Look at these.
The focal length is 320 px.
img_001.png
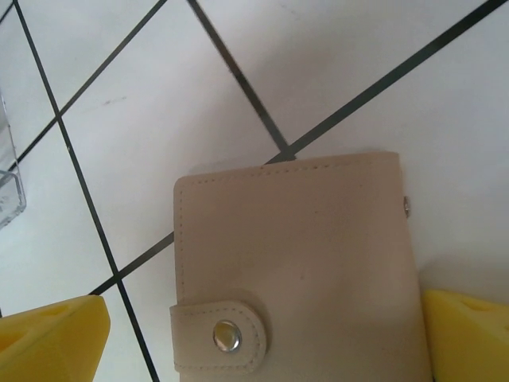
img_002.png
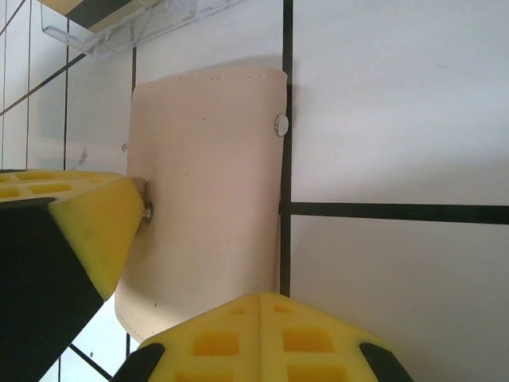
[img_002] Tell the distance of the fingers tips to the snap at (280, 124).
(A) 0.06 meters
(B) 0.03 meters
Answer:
A
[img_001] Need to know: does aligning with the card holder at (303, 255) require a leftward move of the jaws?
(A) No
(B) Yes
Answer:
A
